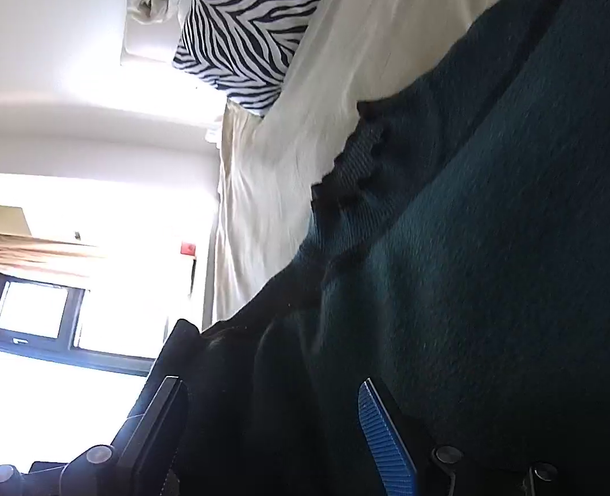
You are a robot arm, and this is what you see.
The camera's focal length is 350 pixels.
**Question:** Does point (x=92, y=374) fall at a range of less than 600 cm from the camera? Answer yes or no.
**Answer:** yes

**Question:** Tell me the distance from the viewpoint to point (x=418, y=471). Use centimeters. Leave out the unit.
**Answer:** 6

**Question:** Would point (x=369, y=61) be farther from the viewpoint than point (x=41, y=132)? Answer yes or no.
**Answer:** no

**Question:** Depth order question: does point (x=108, y=385) come after point (x=225, y=59) going away from the camera? Answer yes or no.
**Answer:** yes

**Question:** depth of point (x=87, y=314)
Use centimeters. Leave out the unit.
**Answer:** 263

